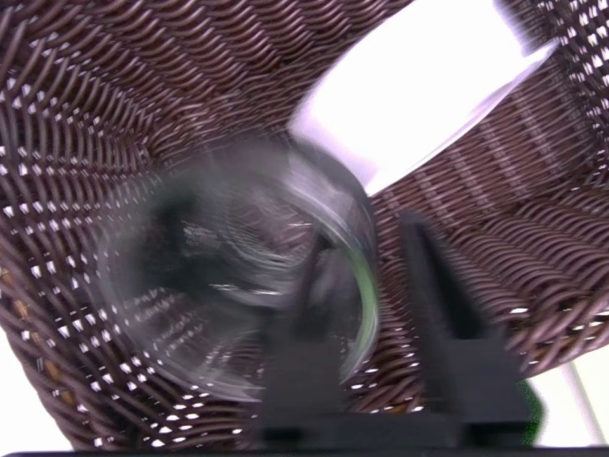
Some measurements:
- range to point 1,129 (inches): 6.5
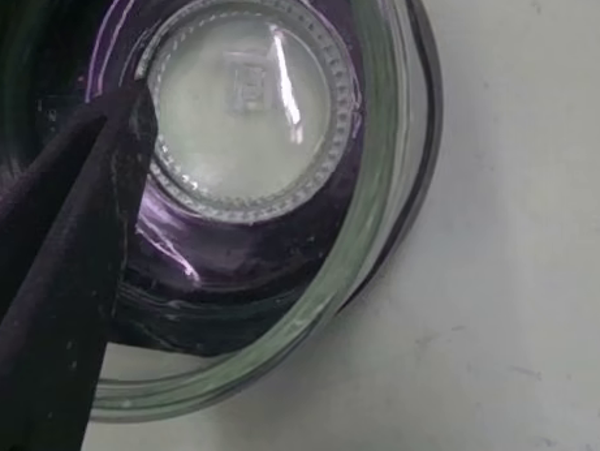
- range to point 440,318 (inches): 5.6
